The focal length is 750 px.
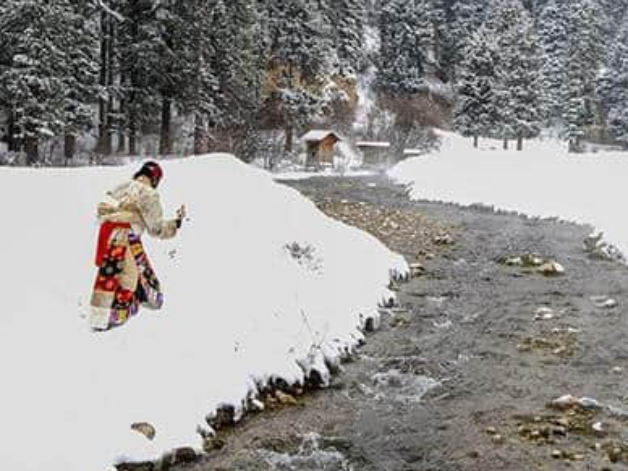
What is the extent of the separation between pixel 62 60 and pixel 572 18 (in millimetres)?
63135

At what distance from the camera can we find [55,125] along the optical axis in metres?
27.2

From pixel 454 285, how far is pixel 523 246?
236 inches

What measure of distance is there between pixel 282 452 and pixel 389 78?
63518 mm

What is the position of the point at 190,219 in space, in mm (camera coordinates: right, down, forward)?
(-1906, -255, 11687)

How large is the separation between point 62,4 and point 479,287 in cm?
1924

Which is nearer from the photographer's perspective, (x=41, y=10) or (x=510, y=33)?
(x=41, y=10)

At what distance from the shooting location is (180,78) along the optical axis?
116 ft

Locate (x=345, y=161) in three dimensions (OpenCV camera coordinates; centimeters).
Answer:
(240, -561, 5588)

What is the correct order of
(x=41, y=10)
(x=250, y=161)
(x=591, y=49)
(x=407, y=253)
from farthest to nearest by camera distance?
1. (x=591, y=49)
2. (x=250, y=161)
3. (x=41, y=10)
4. (x=407, y=253)

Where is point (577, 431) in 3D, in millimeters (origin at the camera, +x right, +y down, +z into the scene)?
(3029, 2254, 8454)

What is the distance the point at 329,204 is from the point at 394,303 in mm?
15190

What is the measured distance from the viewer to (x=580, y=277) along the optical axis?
663 inches

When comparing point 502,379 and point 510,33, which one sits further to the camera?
point 510,33

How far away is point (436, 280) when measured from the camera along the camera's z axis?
16.5 meters

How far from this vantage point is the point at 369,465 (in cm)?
780

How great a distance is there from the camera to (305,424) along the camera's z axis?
8753 millimetres

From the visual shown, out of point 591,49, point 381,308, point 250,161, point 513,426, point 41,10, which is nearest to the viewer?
point 513,426

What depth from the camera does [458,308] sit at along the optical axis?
46.4 ft

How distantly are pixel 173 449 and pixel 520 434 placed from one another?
12.6ft

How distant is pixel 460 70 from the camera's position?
68.3 metres

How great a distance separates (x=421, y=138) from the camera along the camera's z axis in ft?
213

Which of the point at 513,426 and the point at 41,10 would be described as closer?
the point at 513,426
